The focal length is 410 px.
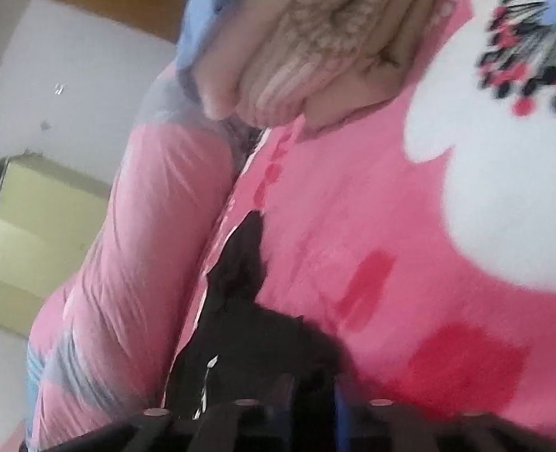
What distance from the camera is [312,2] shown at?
0.257 meters

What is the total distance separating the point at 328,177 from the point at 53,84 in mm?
2658

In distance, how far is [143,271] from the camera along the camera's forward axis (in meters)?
0.782

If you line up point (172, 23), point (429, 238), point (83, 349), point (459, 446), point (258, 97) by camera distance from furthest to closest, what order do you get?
point (172, 23) > point (83, 349) > point (258, 97) > point (429, 238) > point (459, 446)

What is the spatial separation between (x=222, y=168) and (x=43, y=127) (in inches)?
85.67

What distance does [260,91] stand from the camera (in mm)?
378

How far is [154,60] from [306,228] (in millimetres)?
2439

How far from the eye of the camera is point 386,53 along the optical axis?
0.288 meters

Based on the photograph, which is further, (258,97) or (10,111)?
(10,111)

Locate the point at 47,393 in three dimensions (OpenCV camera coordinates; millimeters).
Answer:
(-515, 343, 762)

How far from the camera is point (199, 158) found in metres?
0.830

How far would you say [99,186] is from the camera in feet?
7.824

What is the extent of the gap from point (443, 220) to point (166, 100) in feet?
2.661

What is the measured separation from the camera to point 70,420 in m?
0.737

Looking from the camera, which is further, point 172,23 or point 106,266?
point 172,23

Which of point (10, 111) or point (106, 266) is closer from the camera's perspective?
point (106, 266)

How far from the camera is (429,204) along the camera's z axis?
0.595 feet

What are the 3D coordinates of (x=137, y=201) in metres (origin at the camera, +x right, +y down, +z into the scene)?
(-0.278, -0.054, 0.800)

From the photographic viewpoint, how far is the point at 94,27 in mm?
2290

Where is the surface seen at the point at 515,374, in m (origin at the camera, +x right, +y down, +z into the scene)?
(0.074, 0.045, 0.110)

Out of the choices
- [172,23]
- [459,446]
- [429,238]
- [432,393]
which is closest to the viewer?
[459,446]

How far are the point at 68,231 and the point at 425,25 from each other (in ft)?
7.597

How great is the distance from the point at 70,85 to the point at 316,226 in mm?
2632
